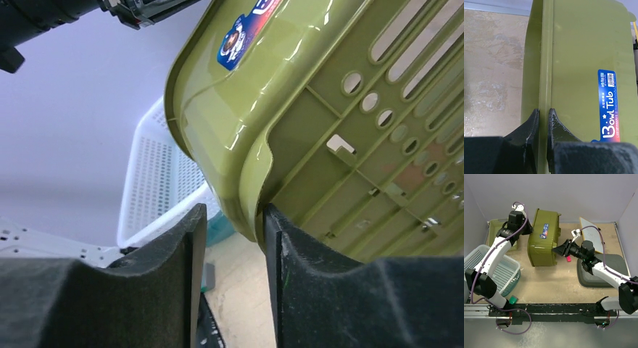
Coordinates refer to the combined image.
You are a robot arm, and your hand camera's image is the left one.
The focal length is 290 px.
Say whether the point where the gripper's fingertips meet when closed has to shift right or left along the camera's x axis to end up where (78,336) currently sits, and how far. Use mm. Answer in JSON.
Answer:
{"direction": "left", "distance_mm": 19}

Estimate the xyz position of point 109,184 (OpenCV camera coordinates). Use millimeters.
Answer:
(-328, 17, 729)

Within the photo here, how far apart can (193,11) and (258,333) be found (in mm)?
640

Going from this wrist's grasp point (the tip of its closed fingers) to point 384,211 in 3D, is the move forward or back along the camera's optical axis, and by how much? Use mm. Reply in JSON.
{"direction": "forward", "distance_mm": 30}

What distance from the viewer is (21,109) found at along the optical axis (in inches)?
22.99

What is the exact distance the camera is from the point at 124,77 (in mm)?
631

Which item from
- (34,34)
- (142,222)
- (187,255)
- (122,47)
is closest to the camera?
(187,255)

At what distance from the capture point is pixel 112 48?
1.958ft

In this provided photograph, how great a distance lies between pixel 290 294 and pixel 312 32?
0.10m

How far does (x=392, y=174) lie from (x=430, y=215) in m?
0.06

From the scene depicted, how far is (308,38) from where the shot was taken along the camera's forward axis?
11.1cm

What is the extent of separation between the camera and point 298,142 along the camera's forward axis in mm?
133

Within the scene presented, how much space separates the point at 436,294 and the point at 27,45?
0.71 meters

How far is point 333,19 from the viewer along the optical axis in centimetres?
10.8

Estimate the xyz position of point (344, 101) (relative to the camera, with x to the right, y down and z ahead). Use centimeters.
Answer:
(4.9, -3.5, 12.9)

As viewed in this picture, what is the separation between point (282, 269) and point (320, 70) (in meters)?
0.08

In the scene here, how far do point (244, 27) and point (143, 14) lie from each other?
9.3 cm

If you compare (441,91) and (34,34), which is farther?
(34,34)

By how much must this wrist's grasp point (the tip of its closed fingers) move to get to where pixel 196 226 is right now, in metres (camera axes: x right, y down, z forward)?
(-0.014, 0.003, -0.041)

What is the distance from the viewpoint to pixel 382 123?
14.3cm

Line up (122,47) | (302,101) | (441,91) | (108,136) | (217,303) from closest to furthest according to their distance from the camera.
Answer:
(302,101) → (441,91) → (217,303) → (122,47) → (108,136)

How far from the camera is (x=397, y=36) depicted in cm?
11.9

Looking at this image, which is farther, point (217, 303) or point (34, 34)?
point (217, 303)

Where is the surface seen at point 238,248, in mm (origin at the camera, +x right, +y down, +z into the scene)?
(2, 126, 503)

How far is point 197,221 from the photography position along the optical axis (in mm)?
113

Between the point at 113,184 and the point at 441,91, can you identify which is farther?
the point at 113,184

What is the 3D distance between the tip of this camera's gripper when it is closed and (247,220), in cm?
1.0
